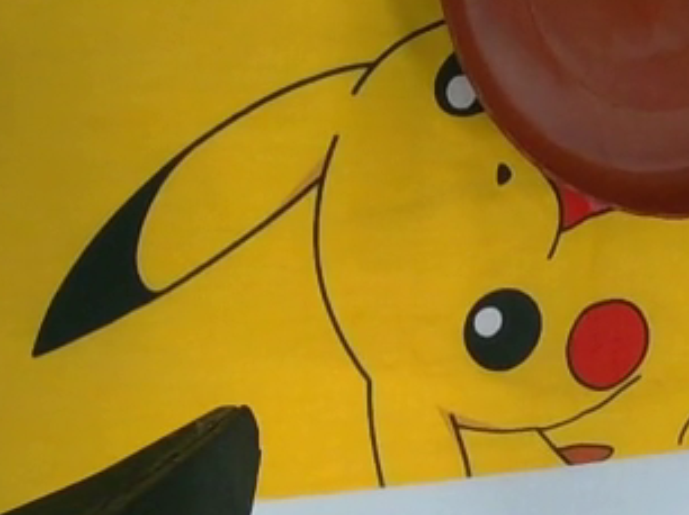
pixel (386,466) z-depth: 31.6 cm
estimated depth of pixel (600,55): 28.7 cm
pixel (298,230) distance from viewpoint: 28.9 cm
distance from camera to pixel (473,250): 29.9 cm
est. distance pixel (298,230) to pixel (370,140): 3.7 cm
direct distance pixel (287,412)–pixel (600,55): 16.0 cm
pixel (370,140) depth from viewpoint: 28.6 cm
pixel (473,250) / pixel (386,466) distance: 8.5 cm
